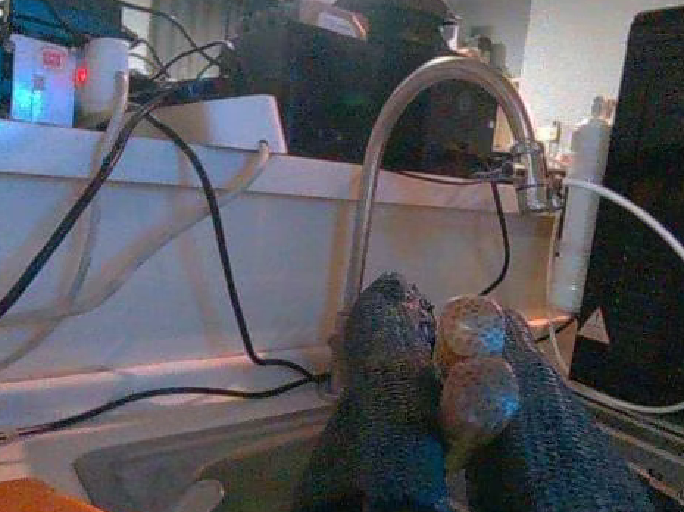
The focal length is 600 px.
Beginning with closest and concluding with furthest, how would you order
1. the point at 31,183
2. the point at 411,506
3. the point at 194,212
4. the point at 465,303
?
the point at 411,506 < the point at 465,303 < the point at 31,183 < the point at 194,212

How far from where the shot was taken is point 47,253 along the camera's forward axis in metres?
0.40

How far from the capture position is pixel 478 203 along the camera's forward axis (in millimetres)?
729

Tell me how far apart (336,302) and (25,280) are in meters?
0.32

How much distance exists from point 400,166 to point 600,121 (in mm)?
249

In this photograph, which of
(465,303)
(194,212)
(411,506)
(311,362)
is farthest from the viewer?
(311,362)

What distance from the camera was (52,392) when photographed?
1.605 ft

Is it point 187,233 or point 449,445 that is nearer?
point 449,445

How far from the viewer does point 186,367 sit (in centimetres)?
55.8

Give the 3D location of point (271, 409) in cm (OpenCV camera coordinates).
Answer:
(-6.7, 14.8, 56.9)

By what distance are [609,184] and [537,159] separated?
0.29m

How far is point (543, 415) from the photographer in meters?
0.07

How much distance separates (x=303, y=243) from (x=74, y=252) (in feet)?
0.70

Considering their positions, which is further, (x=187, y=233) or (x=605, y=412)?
(x=605, y=412)

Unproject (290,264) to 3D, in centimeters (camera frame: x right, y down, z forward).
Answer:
(-5.1, 1.0, 60.3)

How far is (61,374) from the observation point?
0.50 meters

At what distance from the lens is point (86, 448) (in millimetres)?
464

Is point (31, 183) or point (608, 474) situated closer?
point (608, 474)

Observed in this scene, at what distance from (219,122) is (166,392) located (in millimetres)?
241

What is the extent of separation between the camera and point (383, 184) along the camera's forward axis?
63.3cm

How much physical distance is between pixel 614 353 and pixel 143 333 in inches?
20.73

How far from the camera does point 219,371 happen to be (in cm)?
57.4

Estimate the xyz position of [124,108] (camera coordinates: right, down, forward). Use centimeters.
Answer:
(-16.1, -10.8, 46.4)
